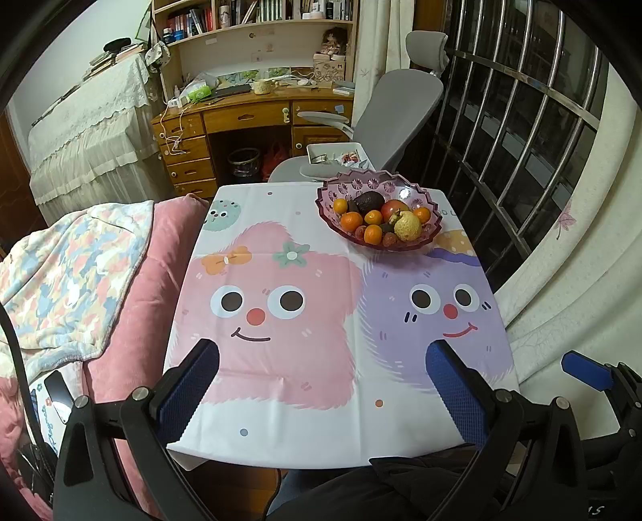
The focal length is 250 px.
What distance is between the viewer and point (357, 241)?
433mm

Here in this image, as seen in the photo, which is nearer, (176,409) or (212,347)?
(176,409)

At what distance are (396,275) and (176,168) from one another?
148.1 cm

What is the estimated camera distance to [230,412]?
322 millimetres

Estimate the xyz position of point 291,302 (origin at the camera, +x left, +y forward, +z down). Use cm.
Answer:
(5.1, 43.9, 5.5)

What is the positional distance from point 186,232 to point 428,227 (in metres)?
0.739

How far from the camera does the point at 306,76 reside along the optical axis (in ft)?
4.146

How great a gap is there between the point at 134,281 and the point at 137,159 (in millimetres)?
993

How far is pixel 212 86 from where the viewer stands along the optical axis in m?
1.217

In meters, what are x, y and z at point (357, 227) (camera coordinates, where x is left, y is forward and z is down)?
(-0.075, 0.480, -0.087)

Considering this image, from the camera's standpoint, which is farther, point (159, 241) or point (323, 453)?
point (159, 241)

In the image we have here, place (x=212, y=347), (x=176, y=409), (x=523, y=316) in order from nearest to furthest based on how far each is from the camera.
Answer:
(x=176, y=409)
(x=212, y=347)
(x=523, y=316)

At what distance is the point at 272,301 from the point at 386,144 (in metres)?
0.650

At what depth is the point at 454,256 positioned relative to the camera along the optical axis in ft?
1.680

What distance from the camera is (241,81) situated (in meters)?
1.290

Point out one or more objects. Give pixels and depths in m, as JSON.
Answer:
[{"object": "bowl", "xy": [431, 231], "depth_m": 0.469}]

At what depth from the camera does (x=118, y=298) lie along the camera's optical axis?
1.787ft

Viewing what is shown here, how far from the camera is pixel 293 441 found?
0.302 metres
